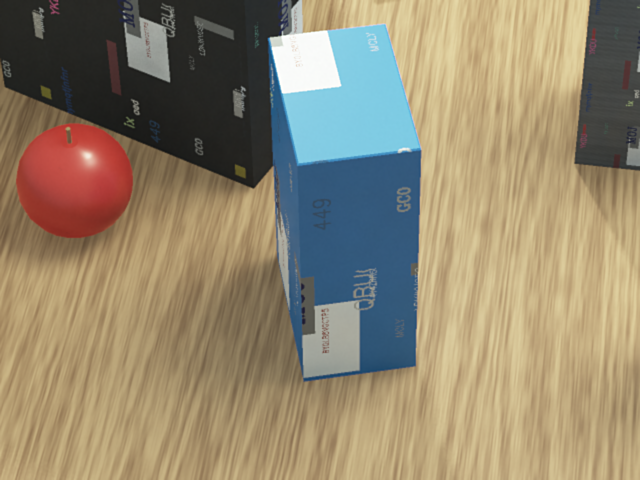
Is the box at (345, 200) more in the foreground than the spot at pixel (349, 20)? Reply YES or NO. YES
Along the viewing direction, how far away is the spot at pixel (330, 243)? Write numbers in words. One hundred eleven centimetres
How much is the distance from the spot at pixel (516, 317) to the box at (345, 200)? Write numbers in words. Seventeen centimetres
Check whether the distance from the camera to the spot at pixel (516, 317) is below 60 centimetres. Reply YES or NO. NO
